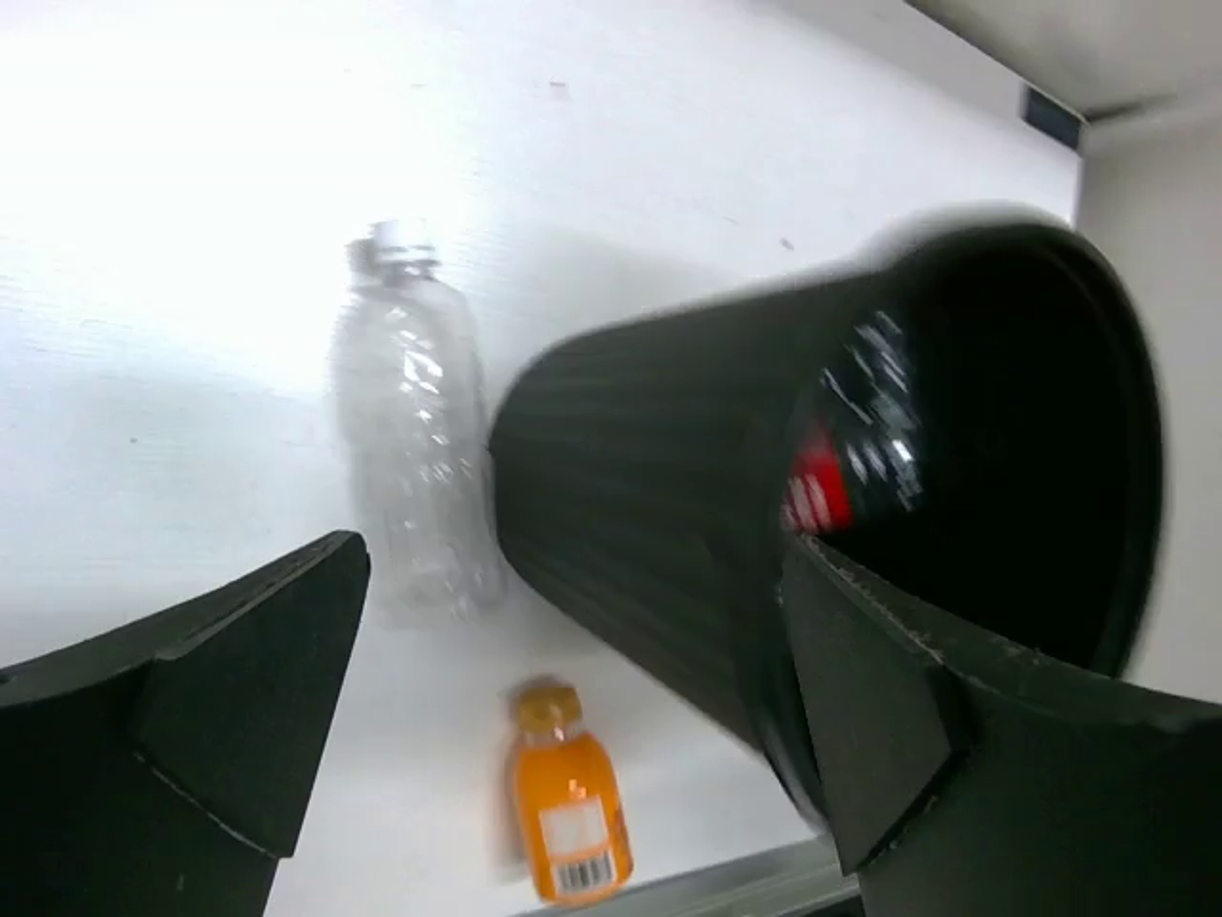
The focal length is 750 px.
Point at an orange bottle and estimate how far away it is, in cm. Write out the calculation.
Location: (569, 812)
Edge pixels: (519, 803), (616, 783)
Size in the image = √((616 − 519)² + (803 − 783)²) = 99 px
True size ≈ 5.9 cm
Depth = focal length × true size ÷ size in the image = 750 × 5.9 ÷ 99 = 44.7 cm
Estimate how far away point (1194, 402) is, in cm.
70.9
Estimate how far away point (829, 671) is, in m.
0.120
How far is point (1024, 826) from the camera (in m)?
0.065
